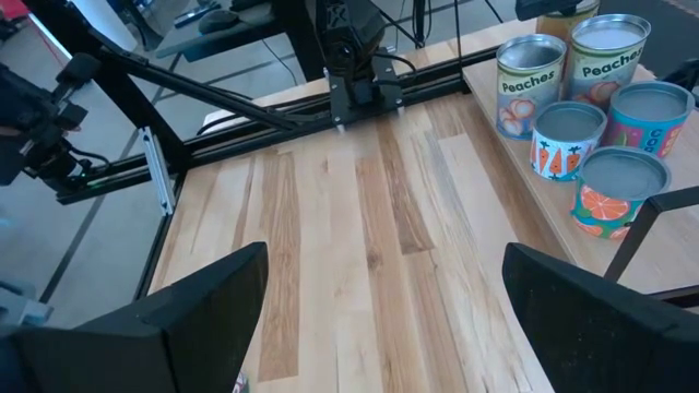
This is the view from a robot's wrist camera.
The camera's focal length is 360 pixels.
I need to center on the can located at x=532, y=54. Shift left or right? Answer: right
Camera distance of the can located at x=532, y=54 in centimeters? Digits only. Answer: 38.1
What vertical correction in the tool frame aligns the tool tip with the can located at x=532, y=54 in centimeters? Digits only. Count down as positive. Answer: -6.9
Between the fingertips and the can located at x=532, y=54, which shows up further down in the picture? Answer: the fingertips
